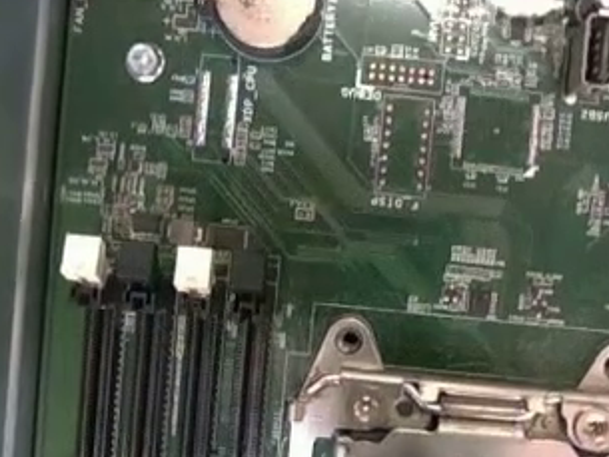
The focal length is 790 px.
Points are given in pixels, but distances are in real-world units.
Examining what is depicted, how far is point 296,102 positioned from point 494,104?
4.1 centimetres

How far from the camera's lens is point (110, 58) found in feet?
0.556

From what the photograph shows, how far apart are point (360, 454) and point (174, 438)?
3.9 centimetres

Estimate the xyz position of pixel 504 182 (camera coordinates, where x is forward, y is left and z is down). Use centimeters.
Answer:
(16.1, -4.1, -1.0)

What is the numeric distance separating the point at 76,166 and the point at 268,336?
0.052 m

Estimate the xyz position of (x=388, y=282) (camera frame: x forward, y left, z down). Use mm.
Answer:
(163, -18, 11)

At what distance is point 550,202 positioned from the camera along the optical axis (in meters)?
0.160

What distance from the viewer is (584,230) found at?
0.524ft

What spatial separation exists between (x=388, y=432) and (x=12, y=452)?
0.076 m

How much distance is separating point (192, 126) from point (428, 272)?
5.7 centimetres

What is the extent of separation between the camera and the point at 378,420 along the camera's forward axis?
0.157 metres

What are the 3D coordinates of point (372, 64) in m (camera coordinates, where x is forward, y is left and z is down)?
(0.164, -0.014, -0.033)

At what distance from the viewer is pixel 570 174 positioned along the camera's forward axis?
16.0 centimetres

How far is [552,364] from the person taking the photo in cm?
15.9

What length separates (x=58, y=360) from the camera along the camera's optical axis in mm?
167

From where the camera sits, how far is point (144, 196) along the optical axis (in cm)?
16.8

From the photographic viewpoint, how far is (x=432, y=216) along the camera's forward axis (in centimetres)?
16.3

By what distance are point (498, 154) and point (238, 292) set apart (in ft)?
0.197
